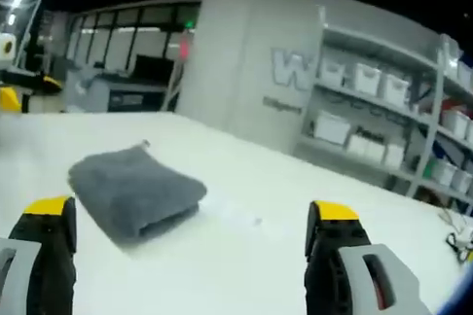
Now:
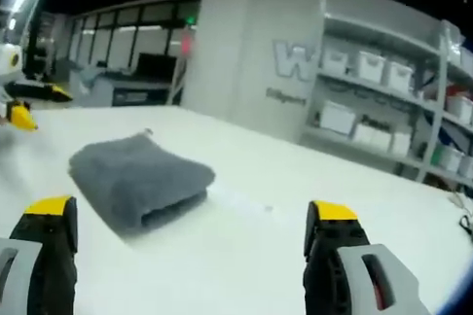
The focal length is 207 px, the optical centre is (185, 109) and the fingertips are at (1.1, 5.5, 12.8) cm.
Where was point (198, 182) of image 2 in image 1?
[190, 196]
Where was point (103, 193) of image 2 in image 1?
[103, 205]
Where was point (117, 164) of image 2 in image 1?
[117, 176]
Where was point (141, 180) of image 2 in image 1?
[139, 193]
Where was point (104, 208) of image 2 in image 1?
[104, 219]
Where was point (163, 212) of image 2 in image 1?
[159, 224]
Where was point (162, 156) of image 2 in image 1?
[159, 169]
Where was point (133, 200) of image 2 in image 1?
[131, 212]
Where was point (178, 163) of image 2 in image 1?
[173, 177]
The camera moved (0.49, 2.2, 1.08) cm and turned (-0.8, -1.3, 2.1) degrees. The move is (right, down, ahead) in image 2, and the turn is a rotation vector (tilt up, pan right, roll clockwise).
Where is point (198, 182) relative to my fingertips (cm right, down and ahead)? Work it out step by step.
Same point in image 1: (190, 196)
Lens distortion: too large to triangulate
Depth ≈ 28.9 cm
Right of the camera ≈ 1.8 cm
Down from the camera ≈ 10.8 cm
Offset = (right, down, depth) − fingertips = (1.8, 10.8, 28.9) − (1.1, 5.5, 12.8) = (0.7, 5.3, 16.1) cm
Would closing now pinch that exact spot? no
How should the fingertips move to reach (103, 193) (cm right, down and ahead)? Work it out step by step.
Same point in image 1: (103, 205)
Lens distortion: too large to triangulate
Depth ≈ 23.2 cm
Right of the camera ≈ -10.4 cm
Down from the camera ≈ 10.8 cm
Offset = (right, down, depth) − fingertips = (-10.4, 10.8, 23.2) − (1.1, 5.5, 12.8) = (-11.5, 5.3, 10.4) cm
Would closing now pinch that exact spot? no
